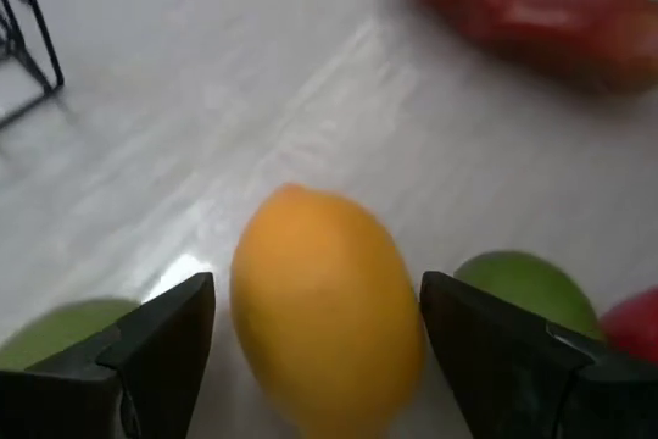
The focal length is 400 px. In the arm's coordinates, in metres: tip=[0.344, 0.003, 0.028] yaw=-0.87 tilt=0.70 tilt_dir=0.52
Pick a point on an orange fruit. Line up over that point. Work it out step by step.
Orange fruit: pixel (325, 320)
Spot straight below the gripper: (318, 292)
Offset right in the image ≈ -0.001 m
Offset up in the image ≈ -0.009 m
Image right, in the arm's axes = (cos(yaw), sin(yaw)) = (cos(-0.87), sin(-0.87)) = (0.645, -0.764)
Image up, in the arm's axes = (-sin(yaw), cos(yaw)) = (0.764, 0.645)
Move = offset right * image right + offset up * image up = -0.001 * (0.645, -0.764) + (-0.009) * (0.764, 0.645) = (-0.008, -0.005) m
Goal = tip + move = (0.344, 0.003) + (-0.008, -0.005) = (0.336, -0.002) m
Length of the move = sqrt((-0.008)^2 + (-0.005)^2) = 0.009 m
Lined up already (within 0.02 m)? 0.009 < 0.02, so yes
